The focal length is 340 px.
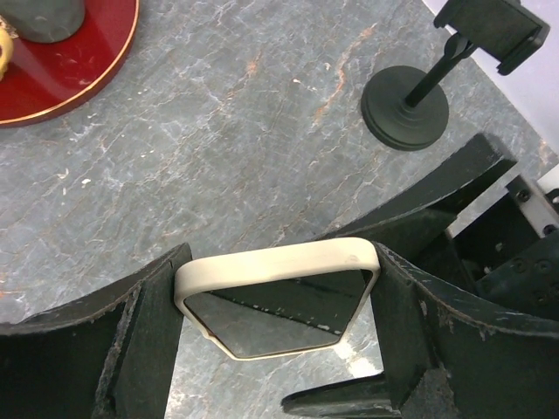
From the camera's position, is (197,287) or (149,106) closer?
(197,287)

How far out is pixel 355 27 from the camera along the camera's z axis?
0.452 m

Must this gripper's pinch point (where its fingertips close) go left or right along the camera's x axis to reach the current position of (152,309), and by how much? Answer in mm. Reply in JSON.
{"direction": "left", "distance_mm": 40}

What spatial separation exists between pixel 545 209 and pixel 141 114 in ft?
1.252

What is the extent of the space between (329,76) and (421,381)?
1.311ft

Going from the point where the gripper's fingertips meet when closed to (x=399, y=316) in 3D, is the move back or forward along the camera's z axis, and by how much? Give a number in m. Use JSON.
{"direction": "back", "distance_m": 0.036}

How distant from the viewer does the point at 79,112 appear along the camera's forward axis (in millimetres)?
378

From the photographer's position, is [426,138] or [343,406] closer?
[343,406]

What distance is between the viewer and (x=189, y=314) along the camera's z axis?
129 millimetres

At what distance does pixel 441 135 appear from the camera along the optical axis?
0.422 metres

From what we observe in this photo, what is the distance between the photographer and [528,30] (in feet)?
0.802

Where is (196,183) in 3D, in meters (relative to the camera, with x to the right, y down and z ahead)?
(-0.098, -0.030, 0.378)

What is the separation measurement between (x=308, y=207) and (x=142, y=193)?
182 millimetres

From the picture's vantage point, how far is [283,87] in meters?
0.418

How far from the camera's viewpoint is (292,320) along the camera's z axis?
15.0 centimetres

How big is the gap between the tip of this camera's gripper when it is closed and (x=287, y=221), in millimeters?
234

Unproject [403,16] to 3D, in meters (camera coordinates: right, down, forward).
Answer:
(0.163, -0.269, 0.467)

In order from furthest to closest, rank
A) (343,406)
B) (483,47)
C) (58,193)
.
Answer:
(58,193), (483,47), (343,406)

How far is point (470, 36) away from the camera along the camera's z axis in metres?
0.269

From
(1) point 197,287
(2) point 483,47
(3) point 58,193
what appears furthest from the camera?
(3) point 58,193

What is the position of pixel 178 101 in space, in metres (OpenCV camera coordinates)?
(-0.123, -0.127, 0.396)

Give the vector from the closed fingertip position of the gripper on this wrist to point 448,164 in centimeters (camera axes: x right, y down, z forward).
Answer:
(8.0, -4.1, 1.4)

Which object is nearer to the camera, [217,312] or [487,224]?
[217,312]

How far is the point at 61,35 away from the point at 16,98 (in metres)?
0.087

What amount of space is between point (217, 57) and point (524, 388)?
0.436m

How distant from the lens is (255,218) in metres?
0.378

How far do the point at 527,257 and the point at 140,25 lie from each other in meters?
0.457
